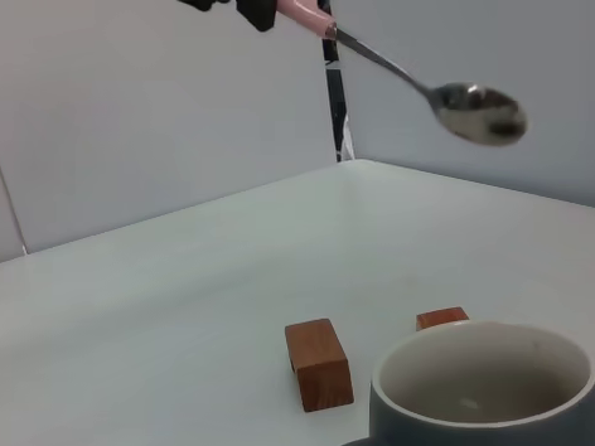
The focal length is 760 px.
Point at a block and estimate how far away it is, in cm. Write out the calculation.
Pixel: (319, 359)
Edge pixels: (292, 371), (345, 358)
Size in pixels = √((345 − 292)² + (371 − 358)²) = 55 px
Actual size ≈ 3.0 cm
Depth = focal length × actual size / size in pixels = 760 × 3.0 / 55 = 41.5 cm
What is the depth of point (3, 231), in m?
0.814
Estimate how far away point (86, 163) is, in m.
0.832
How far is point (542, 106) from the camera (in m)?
0.692
